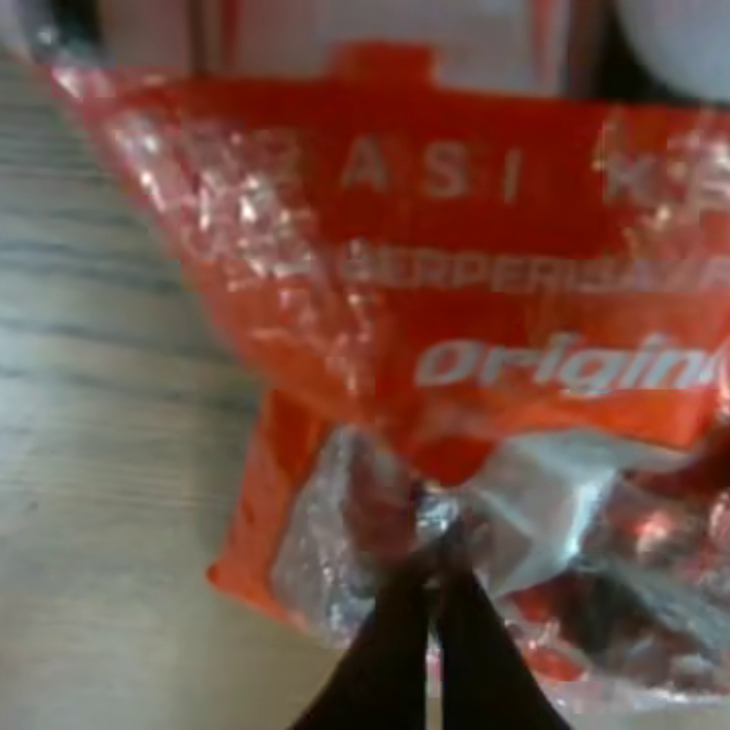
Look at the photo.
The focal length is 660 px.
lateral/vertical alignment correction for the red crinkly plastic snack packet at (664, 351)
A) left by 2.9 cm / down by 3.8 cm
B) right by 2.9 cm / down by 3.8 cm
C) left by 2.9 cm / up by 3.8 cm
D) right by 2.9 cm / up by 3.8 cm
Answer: D) right by 2.9 cm / up by 3.8 cm
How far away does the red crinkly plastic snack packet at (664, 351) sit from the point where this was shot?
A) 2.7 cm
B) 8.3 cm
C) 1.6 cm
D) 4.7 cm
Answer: B) 8.3 cm
